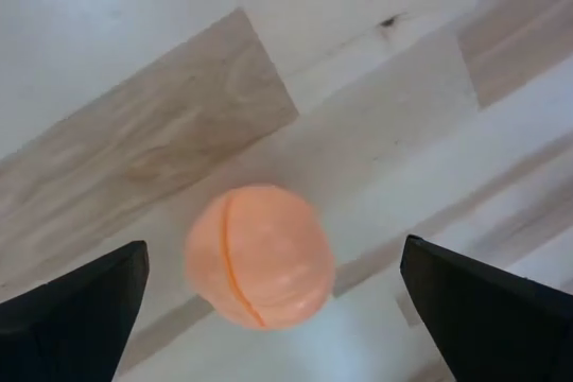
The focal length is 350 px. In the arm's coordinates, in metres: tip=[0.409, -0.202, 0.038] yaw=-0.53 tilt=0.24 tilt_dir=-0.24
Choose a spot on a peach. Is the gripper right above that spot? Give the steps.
Peach: pixel (259, 256)
Spot straight below the gripper: (272, 254)
Offset right in the picture ≈ -0.005 m
Offset up in the picture ≈ 0.001 m
Picture right, in the arm's axes = (cos(yaw), sin(yaw)) = (cos(-0.53), sin(-0.53)) = (0.863, -0.506)
Picture up, in the arm's axes = (-sin(yaw), cos(yaw)) = (0.506, 0.863)
Move = offset right · picture right + offset up · picture up = -0.005 · (0.863, -0.506) + 0.001 · (0.506, 0.863) = (-0.004, 0.003) m
New position = tip + move = (0.409, -0.202) + (-0.004, 0.003) = (0.405, -0.199) m
Length of the move = √((-0.004)² + 0.003²) = 0.005 m
Lined up (within 0.02 m)? 0.005 < 0.02, so yes
